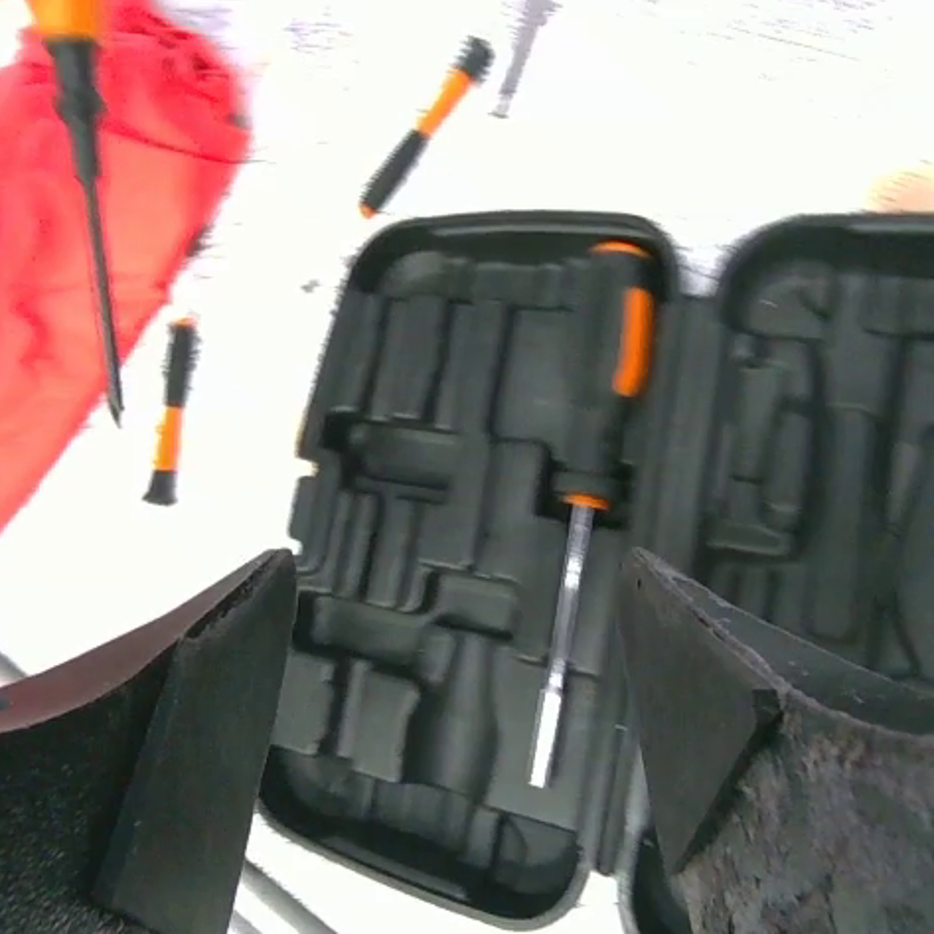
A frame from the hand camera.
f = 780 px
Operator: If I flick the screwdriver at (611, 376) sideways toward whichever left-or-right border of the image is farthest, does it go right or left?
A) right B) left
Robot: B
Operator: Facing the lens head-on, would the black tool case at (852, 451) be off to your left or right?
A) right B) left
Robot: B
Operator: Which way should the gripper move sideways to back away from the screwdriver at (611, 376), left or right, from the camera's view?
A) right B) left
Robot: B
